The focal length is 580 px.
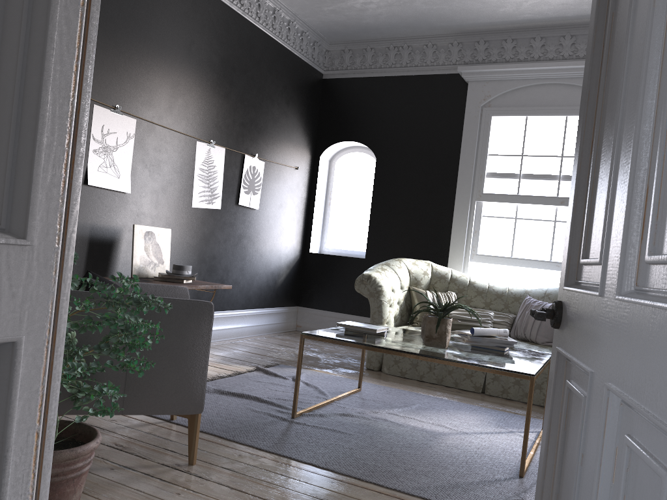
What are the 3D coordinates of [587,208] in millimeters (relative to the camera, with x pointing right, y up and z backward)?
(642, 134, -1457)

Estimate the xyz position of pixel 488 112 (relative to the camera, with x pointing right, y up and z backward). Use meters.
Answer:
(1.82, 1.75, -6.78)

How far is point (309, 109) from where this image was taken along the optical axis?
7655 mm

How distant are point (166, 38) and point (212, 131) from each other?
1.01 m

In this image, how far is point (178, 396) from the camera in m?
2.70

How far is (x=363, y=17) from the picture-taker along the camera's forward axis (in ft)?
22.4

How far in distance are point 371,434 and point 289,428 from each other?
1.67 ft

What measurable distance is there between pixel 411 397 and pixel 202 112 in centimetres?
342

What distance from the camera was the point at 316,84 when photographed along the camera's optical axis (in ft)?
25.5

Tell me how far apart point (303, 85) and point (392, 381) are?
4.13 meters

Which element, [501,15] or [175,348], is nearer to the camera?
[175,348]

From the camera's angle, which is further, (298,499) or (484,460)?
(484,460)

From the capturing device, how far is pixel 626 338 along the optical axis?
1.01m

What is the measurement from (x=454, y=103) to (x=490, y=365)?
4639 mm

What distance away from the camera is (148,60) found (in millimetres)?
5069

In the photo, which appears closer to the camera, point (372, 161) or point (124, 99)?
point (124, 99)

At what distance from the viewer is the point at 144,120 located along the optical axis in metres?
5.11

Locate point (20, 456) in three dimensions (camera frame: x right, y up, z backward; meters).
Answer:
(-0.54, -0.34, -1.00)

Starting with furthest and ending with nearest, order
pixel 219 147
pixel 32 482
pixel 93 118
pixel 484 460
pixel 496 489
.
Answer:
1. pixel 219 147
2. pixel 93 118
3. pixel 484 460
4. pixel 496 489
5. pixel 32 482

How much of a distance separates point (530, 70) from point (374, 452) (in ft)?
16.4

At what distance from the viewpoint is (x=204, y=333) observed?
2.73m

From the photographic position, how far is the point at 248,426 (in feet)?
11.3

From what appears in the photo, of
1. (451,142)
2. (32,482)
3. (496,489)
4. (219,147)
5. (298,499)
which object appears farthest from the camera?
(451,142)
